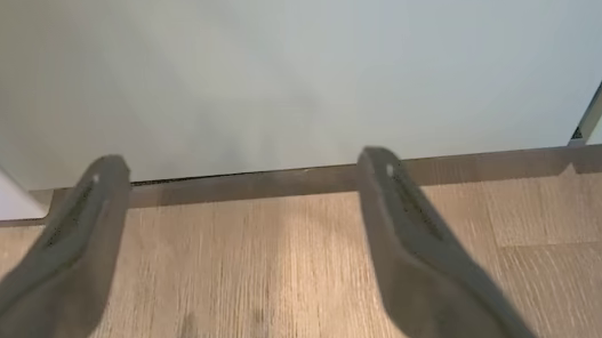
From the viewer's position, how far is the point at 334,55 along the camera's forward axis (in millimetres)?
312

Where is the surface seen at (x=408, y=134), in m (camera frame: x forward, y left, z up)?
(0.388, -0.072, 0.024)

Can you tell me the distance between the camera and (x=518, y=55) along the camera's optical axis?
0.33 meters

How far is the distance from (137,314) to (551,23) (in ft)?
1.22

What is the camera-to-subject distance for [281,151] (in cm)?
39.5

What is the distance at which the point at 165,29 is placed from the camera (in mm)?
282

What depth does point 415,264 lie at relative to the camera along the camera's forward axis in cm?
8.6

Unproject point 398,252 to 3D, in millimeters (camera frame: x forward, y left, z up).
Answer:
(89, -14, -13)

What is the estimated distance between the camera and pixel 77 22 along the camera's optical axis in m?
0.27

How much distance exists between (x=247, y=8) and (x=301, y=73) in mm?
61

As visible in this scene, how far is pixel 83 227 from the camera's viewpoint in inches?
3.37

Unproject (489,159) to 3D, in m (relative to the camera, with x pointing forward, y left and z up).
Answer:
(0.516, -0.167, 0.009)

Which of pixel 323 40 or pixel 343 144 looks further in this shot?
pixel 343 144

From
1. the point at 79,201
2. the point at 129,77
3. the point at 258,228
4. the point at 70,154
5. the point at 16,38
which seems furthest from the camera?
the point at 258,228

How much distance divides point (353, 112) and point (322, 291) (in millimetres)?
169

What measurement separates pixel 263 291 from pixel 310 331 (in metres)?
0.05

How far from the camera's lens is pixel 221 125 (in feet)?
1.19

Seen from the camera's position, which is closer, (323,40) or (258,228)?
(323,40)

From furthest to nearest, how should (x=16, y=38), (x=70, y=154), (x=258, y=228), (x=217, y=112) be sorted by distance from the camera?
(x=258, y=228)
(x=70, y=154)
(x=217, y=112)
(x=16, y=38)

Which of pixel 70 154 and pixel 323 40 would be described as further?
pixel 70 154

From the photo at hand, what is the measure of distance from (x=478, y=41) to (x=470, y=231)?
21.6 centimetres

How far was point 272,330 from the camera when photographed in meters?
0.45

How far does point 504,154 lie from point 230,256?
10.22 inches
